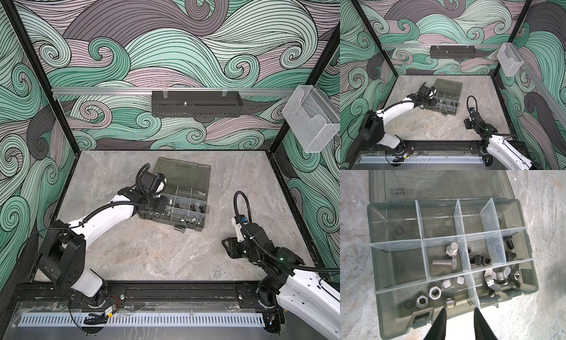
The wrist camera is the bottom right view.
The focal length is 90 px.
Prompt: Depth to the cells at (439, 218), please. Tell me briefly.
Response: It's 8.8 inches away.

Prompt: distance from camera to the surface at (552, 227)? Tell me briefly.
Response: About 10.9 inches from the camera.

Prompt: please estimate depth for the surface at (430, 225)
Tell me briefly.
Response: 8.6 inches, roughly.

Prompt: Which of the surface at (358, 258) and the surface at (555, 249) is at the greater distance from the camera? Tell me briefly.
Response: The surface at (555, 249) is further away.

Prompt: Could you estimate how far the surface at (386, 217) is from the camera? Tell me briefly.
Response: Its depth is about 7.9 inches.

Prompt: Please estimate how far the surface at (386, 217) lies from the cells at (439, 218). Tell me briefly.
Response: approx 4.1 inches

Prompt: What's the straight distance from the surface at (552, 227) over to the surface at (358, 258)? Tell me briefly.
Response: Just about 19.8 inches.

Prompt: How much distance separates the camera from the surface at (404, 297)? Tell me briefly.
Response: Close to 7.6 inches.

